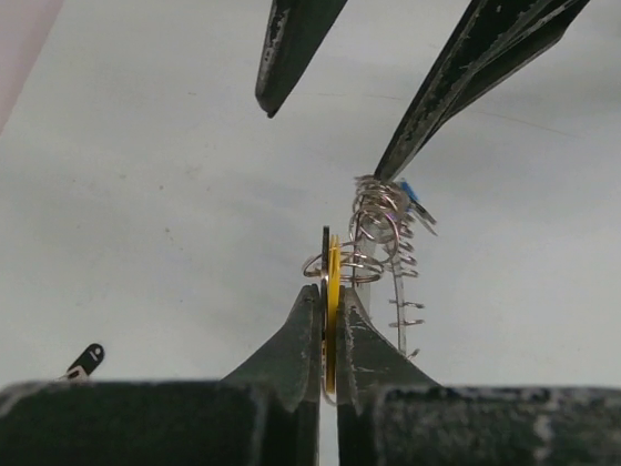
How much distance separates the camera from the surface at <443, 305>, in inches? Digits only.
15.1
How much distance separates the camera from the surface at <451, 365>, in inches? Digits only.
14.6
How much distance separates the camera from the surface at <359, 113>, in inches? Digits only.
17.5
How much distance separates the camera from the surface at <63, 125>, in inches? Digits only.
21.9
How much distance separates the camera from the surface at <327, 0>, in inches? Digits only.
5.4
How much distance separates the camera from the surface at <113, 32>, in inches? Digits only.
22.3
